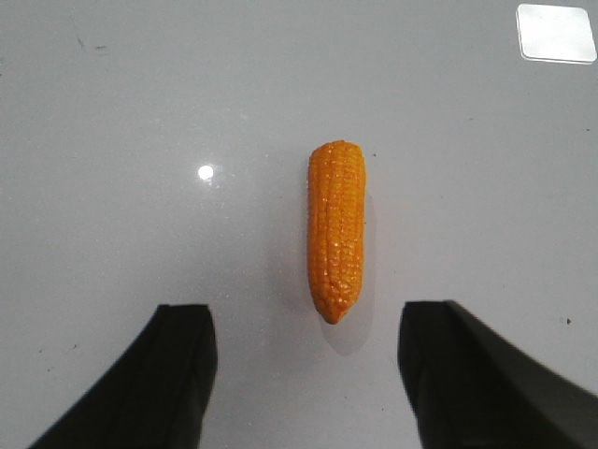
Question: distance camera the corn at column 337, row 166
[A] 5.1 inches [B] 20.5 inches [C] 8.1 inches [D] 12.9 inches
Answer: D

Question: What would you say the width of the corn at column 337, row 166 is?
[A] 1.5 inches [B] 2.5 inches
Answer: A

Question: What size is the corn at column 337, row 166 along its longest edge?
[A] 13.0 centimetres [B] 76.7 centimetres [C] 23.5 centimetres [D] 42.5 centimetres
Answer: A

